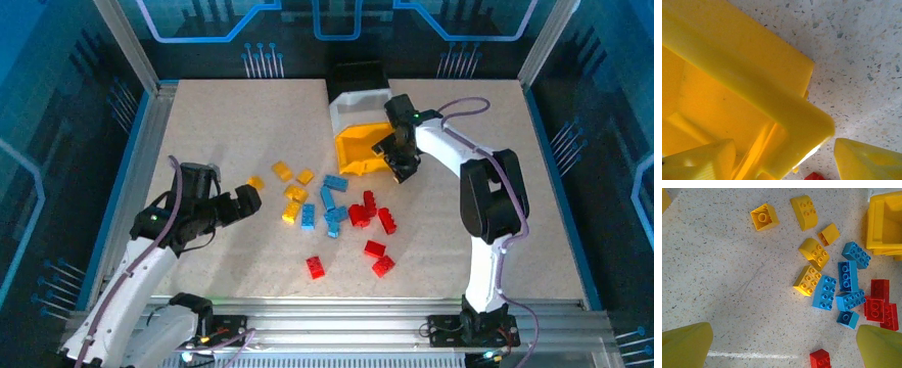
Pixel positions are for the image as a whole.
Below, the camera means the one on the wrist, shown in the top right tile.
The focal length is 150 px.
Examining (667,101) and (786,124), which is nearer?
(786,124)

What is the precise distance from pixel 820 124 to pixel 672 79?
14.7cm

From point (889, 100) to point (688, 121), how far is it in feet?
0.67

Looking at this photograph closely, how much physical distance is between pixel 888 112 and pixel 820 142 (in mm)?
77

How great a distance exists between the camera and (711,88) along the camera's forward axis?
0.464 ft

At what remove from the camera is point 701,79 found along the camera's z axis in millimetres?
140

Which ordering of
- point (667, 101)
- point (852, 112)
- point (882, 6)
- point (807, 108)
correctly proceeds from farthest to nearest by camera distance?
point (667, 101)
point (852, 112)
point (882, 6)
point (807, 108)

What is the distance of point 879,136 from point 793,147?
90 millimetres

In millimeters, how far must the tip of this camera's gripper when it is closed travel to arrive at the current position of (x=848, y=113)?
60

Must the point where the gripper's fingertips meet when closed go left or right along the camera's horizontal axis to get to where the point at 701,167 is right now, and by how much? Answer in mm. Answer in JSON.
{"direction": "left", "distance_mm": 34}

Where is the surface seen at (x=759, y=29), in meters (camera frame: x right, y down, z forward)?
(-0.017, -0.044, 0.103)

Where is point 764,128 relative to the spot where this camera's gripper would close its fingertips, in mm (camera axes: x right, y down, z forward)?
(-19, 1, 49)

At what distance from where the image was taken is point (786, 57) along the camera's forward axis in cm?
9.8

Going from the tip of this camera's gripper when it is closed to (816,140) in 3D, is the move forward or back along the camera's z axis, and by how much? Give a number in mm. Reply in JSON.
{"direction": "back", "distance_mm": 30}

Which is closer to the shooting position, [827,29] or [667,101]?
[827,29]

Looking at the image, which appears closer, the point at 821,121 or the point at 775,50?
the point at 821,121

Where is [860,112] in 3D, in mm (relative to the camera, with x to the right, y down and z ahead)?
(61, 17, 114)

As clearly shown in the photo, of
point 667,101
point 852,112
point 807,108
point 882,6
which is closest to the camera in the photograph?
point 807,108

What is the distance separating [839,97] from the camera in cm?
11.4

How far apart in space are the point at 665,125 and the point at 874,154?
0.670 ft

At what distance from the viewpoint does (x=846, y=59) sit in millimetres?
101

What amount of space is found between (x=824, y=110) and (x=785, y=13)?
80mm

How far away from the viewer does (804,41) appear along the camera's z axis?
4.10 inches

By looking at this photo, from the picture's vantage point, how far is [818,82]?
0.374 feet

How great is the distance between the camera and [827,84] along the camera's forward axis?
4.43 inches

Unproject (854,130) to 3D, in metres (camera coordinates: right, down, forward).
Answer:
(0.060, 0.033, 0.122)

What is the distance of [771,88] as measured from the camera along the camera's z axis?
60mm
